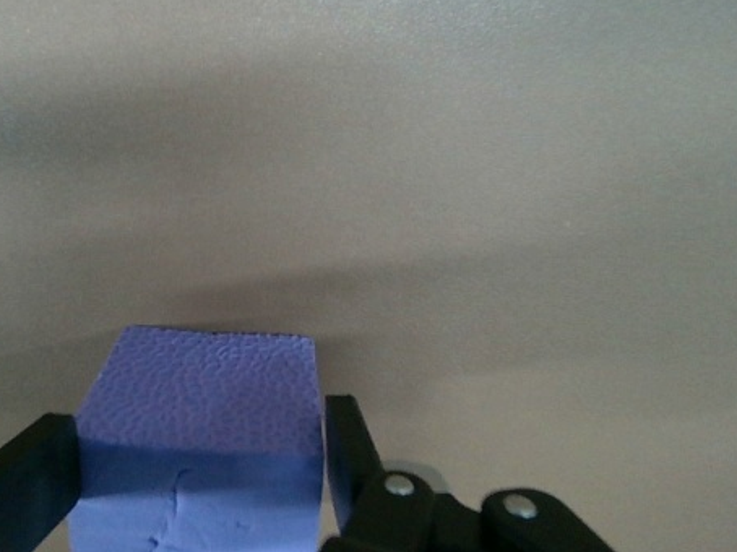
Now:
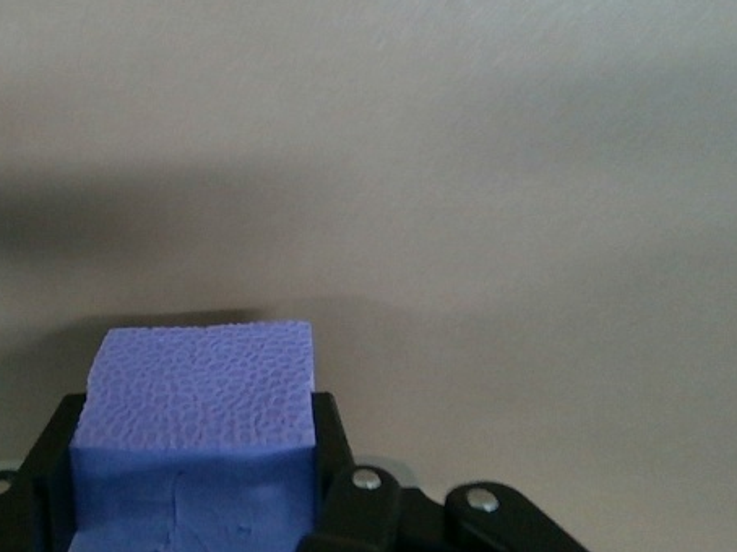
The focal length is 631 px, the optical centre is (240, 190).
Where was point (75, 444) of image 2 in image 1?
on the gripper
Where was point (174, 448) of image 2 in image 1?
moved
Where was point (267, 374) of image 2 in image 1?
moved
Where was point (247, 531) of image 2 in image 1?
moved
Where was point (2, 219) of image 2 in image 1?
out of view
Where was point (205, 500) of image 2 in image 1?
moved
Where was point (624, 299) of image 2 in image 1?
out of view
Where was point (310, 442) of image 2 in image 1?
on the gripper
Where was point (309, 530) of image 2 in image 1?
on the gripper
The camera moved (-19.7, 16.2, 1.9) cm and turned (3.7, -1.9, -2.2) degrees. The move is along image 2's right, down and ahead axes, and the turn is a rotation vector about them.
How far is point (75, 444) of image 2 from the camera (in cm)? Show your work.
In image 1: it moves with the camera, so can't triangulate
Estimated depth ≈ 13.2 cm
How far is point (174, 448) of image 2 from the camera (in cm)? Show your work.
In image 1: it moved, so can't triangulate
Estimated depth ≈ 12.4 cm
